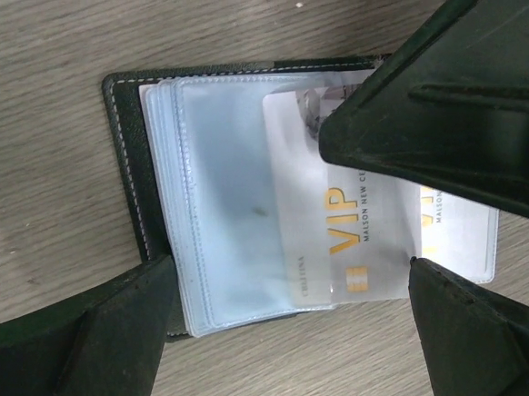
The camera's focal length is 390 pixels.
How far is it, along the gripper's heading, from the fingertips to the card holder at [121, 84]? In centimeters, please.
3.8 centimetres
Is the card holder on the gripper's right or left side?
left
